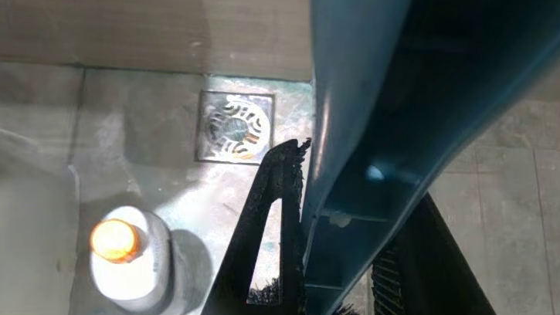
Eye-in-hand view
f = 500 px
1. What is the distance between the camera and point 549,180 (mm)? Return JSON.
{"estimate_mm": 678}
2. Estimate depth: point 448,194. (Unit: mm) Return JSON.
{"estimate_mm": 659}
3. From this vantage point, how far off is point 86,170 (mm)? Return JSON.
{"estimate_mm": 661}
